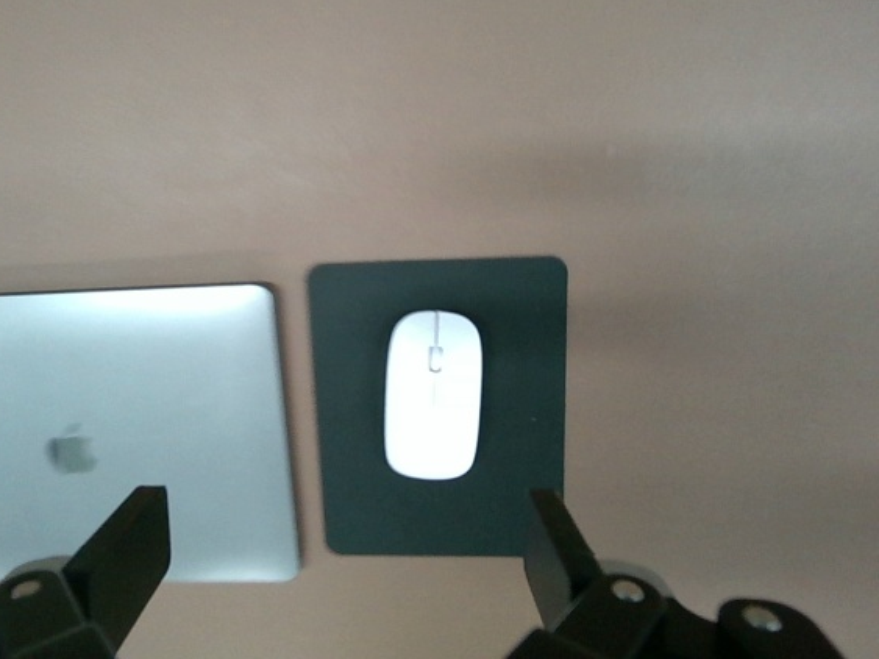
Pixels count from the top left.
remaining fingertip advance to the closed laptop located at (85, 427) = 0.24 m
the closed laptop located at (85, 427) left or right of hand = left
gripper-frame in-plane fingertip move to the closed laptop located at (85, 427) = left by 0.19 m, down by 0.05 m
